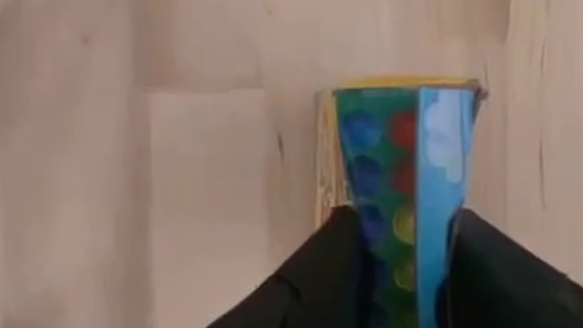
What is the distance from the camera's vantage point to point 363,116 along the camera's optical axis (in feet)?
0.296

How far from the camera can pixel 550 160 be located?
0.193 meters

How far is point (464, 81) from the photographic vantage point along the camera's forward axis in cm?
18.1

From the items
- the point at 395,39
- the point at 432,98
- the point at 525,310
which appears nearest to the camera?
the point at 525,310

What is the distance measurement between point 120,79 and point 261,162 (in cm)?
5.6

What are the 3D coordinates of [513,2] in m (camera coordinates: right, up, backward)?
(0.082, 0.060, -0.190)

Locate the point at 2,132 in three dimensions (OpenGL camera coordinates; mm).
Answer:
(-96, 11, -194)

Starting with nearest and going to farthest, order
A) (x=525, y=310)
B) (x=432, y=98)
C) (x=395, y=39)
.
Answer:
(x=525, y=310) → (x=432, y=98) → (x=395, y=39)

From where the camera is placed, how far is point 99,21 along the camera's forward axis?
0.192 metres

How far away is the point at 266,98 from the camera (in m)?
0.193

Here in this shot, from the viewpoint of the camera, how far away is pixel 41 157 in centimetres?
19.5

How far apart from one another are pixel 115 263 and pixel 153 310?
0.069 feet

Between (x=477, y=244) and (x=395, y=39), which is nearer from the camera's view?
(x=477, y=244)

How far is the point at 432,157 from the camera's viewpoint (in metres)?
0.086

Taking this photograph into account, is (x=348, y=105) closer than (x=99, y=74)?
Yes

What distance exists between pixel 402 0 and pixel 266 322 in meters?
0.155

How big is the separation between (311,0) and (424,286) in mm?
132

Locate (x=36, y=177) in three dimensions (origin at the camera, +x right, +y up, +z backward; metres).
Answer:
(-0.085, -0.004, -0.195)

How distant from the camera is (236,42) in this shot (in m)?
0.192

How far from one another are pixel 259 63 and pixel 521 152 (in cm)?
10.1

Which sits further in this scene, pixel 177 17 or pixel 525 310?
pixel 177 17

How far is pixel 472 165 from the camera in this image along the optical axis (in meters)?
0.194

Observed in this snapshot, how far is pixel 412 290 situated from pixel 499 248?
15 millimetres
